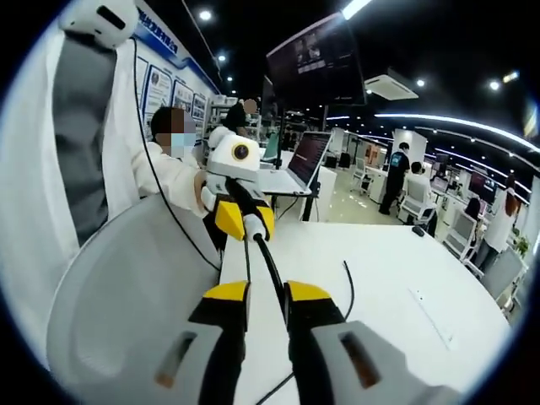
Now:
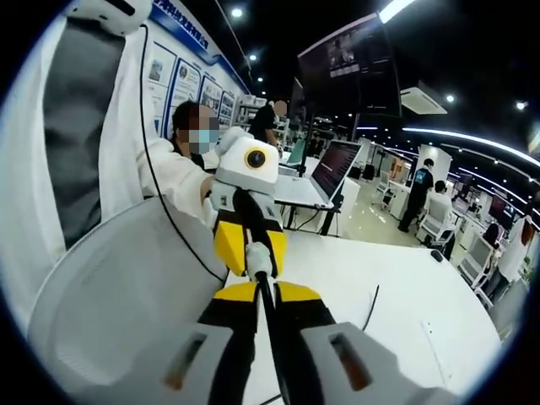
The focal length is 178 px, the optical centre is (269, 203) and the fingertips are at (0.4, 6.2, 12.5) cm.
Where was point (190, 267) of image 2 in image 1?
[188, 259]
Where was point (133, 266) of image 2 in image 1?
[140, 260]
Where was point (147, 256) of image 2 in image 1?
[151, 249]
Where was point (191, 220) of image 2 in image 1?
[184, 213]
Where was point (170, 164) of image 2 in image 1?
[161, 164]
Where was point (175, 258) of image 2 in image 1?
[175, 251]
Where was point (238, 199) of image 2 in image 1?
[229, 186]
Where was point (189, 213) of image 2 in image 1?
[183, 206]
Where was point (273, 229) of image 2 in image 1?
[262, 205]
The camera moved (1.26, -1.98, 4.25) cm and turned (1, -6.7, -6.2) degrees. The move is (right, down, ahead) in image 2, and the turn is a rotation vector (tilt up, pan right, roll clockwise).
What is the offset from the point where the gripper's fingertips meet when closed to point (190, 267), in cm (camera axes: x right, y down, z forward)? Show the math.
In image 1: (188, 259)
Lens distortion: large, but it mostly cancels out here
Without the rotation = (188, 259) rotated by (-1, 6.7, 6.2) degrees = (206, 252)
Parallax in x = 206 - 190 = 16 px
Pixels from centre = 206 - 269 = -63 px
Depth = (focal length * move right - pixels from centre * move ahead) / parallax = (178 * 1.26 - (-63) * 4.25) / 16 = (224.28 - (-267.75)) / 16 = 492.03 / 16 = 30.8 cm
Right of the camera ~ -15.6 cm
Down from the camera ~ 12.7 cm
Offset = (right, down, depth) - fingertips = (-15.6, 12.7, 30.8) - (0.4, 6.2, 12.5) = (-16.0, 6.5, 18.3) cm
Is that point where the fingertips would close? no
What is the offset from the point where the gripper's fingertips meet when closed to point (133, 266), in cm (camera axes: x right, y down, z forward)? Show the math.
In image 1: (140, 260)
Lens distortion: too large to triangulate
Depth by eye ~ 18.7 cm
Right of the camera ~ -19.4 cm
Down from the camera ~ 9.0 cm
Offset = (right, down, depth) - fingertips = (-19.4, 9.0, 18.7) - (0.4, 6.2, 12.5) = (-19.8, 2.8, 6.2) cm
Is that point where the fingertips would close? no
